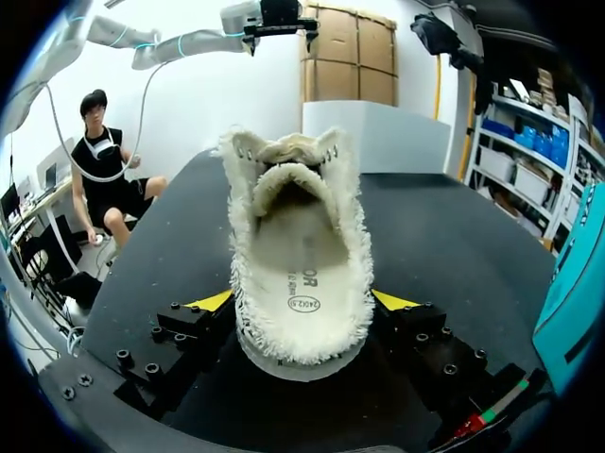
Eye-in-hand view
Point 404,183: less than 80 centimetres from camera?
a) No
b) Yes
b) Yes
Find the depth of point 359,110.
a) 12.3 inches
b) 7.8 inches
a) 12.3 inches
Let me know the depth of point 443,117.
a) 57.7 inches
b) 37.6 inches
a) 57.7 inches
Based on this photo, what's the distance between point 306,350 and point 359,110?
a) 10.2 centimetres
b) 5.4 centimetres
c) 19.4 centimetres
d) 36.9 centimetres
d) 36.9 centimetres
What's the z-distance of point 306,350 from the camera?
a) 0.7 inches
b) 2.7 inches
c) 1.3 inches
b) 2.7 inches
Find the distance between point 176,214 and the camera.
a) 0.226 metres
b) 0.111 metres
a) 0.226 metres
